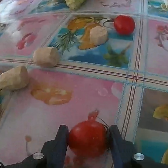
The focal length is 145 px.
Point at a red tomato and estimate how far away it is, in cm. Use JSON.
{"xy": [87, 139], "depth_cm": 10.3}
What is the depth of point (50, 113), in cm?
14.7
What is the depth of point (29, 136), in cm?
13.6
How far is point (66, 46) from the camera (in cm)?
20.1
